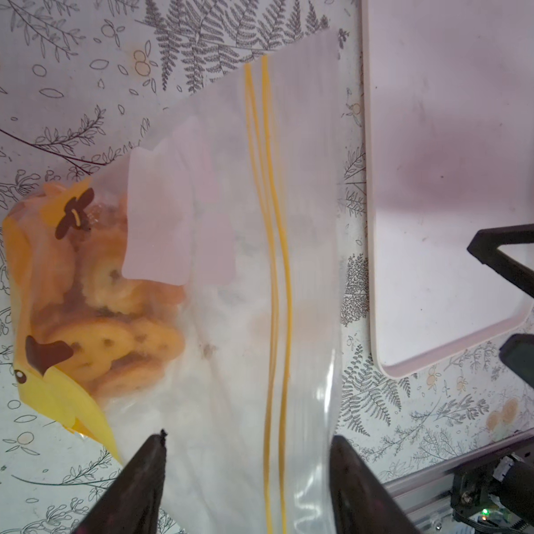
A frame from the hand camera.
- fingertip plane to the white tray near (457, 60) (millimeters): 281
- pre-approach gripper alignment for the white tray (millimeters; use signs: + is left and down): -200, -133
